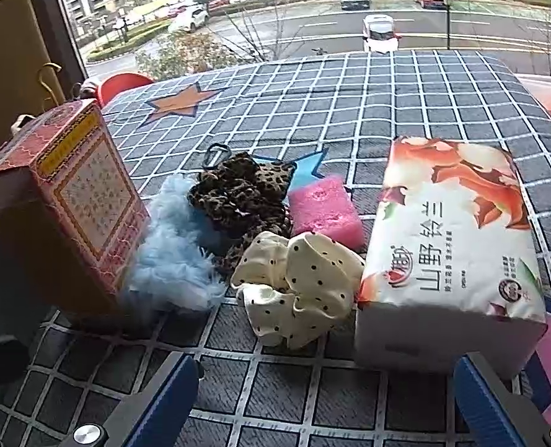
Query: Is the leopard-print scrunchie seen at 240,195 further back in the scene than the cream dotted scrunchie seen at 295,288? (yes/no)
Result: yes
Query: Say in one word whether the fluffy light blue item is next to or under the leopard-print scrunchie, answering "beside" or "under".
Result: beside
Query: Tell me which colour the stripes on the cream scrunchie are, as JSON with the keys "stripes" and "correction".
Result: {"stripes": null, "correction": "The cream scrunchie has dark polka dots, not stripes."}
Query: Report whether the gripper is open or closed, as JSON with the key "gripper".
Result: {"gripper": "open"}
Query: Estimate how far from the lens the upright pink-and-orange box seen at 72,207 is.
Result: 8.0 inches
